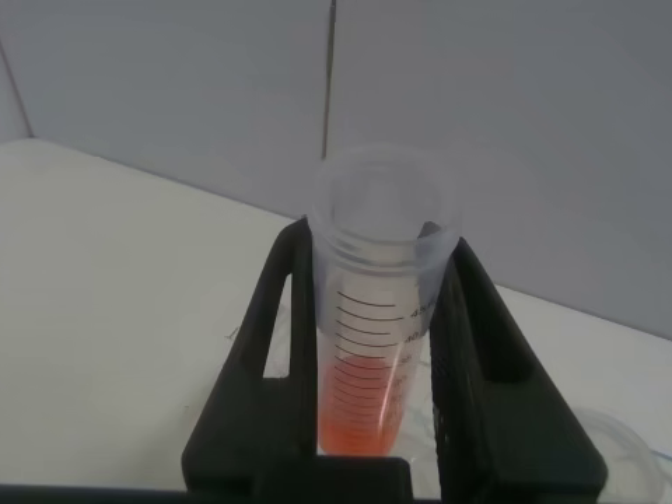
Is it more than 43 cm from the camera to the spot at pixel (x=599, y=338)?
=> No
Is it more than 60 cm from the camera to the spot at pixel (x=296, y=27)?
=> No
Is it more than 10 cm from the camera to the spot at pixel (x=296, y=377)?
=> No
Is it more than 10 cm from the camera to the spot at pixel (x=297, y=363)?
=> No
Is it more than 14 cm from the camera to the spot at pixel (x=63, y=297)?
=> Yes
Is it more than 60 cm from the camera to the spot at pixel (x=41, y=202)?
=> No
